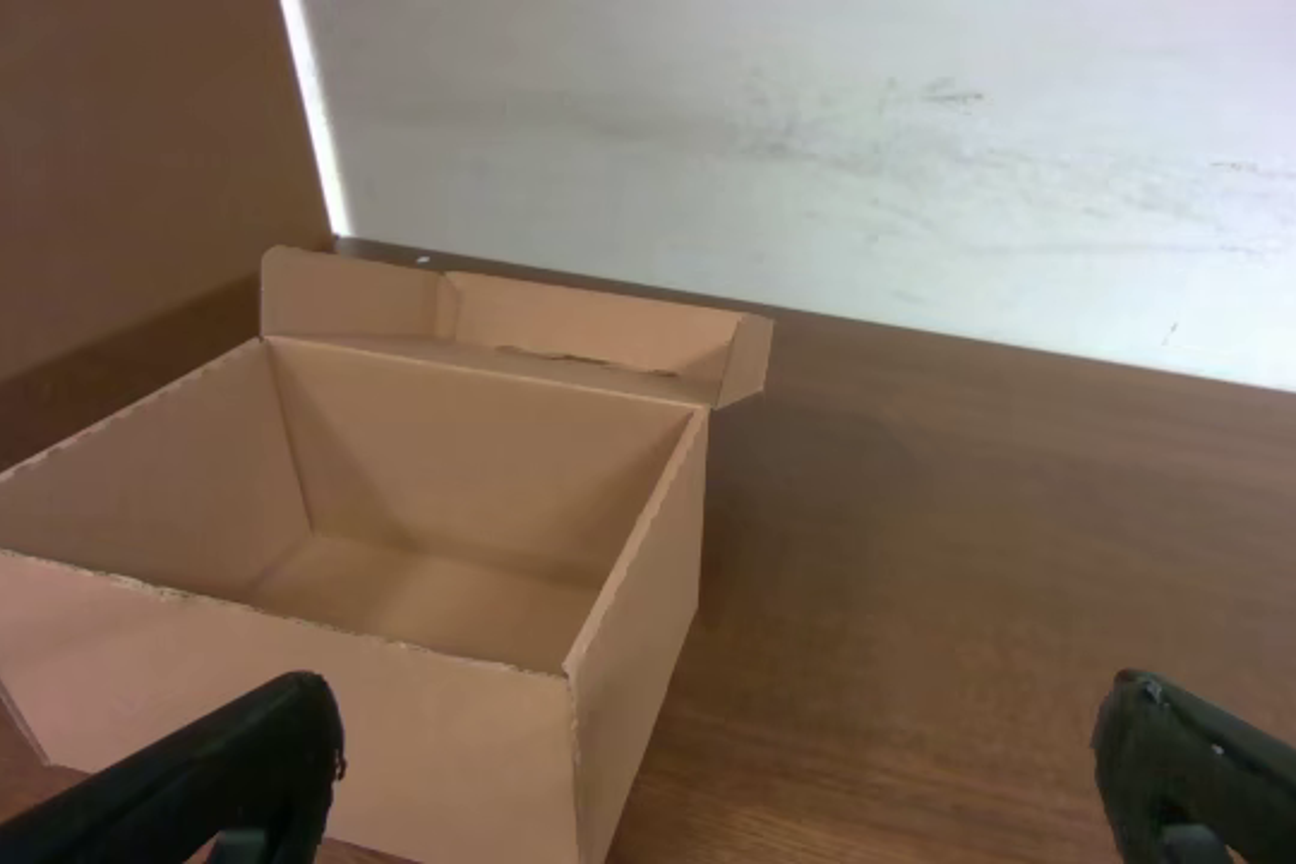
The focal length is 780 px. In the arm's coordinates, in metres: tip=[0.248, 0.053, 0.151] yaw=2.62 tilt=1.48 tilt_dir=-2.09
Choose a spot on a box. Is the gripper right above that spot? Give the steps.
Box: at (385, 512)
Spot straight below the gripper: below the image
Offset right in the image: about -0.148 m
Offset up in the image: about 0.218 m
Image right, in the arm's axes = (cos(yaw), sin(yaw)) = (cos(2.62), sin(2.62)) = (-0.867, 0.498)
Image up, in the arm's axes = (-sin(yaw), cos(yaw)) = (-0.498, -0.867)
Move = offset right * image right + offset up * image up = -0.148 * (-0.867, 0.498) + 0.218 * (-0.498, -0.867) = (0.020, -0.263) m
Goal = tip + move = (0.248, 0.053) + (0.020, -0.263) = (0.268, -0.210) m
Distance to move = sqrt(0.020^2 + (-0.263)^2) = 0.264 m
Lined up (within 0.02 m)? 0.264 >= 0.02, so no
